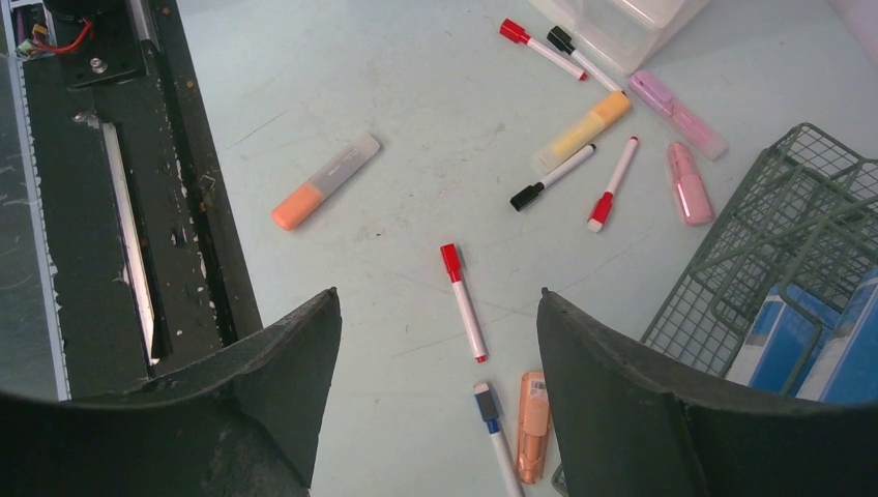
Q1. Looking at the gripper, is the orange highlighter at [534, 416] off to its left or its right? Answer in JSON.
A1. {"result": "right"}

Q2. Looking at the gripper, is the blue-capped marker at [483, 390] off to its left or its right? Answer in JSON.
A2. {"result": "right"}

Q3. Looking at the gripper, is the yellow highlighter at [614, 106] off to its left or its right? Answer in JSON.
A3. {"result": "right"}

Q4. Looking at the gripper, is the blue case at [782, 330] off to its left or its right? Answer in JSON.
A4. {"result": "right"}

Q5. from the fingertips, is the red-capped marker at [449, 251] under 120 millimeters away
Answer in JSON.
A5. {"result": false}

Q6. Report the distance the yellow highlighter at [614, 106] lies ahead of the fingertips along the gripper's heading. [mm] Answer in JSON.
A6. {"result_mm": 305}

